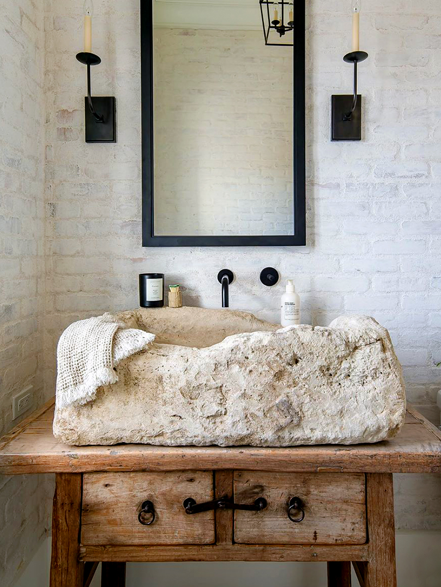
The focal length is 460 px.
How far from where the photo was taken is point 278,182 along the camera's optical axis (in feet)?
5.32

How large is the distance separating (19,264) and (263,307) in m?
0.83

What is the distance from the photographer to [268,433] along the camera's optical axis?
104 centimetres

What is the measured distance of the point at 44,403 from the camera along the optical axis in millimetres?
1588

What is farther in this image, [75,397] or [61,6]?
[61,6]

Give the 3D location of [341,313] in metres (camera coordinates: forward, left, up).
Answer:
(1.66, -0.44, -0.07)

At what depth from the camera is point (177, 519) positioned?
3.49ft

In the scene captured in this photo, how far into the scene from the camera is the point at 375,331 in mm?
1076

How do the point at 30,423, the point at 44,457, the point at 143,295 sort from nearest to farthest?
the point at 44,457 → the point at 30,423 → the point at 143,295

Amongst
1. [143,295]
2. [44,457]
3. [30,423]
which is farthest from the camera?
[143,295]

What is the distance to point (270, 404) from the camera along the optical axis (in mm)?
1039

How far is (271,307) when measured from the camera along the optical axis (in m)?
1.65

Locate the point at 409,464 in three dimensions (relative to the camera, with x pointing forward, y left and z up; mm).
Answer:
(1025, -430, -391)

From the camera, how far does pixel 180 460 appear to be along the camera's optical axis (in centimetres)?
103

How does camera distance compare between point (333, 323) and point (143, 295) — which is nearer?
point (333, 323)

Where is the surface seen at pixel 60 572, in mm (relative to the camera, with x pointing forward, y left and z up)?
(1044, 371, -648)

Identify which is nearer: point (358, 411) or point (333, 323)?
point (358, 411)

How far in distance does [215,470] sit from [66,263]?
948 millimetres

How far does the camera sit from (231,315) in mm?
1523

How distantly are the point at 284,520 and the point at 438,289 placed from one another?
103 centimetres

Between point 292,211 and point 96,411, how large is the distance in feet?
3.18

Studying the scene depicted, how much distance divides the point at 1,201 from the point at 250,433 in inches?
38.6

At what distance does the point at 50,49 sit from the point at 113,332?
1.14m
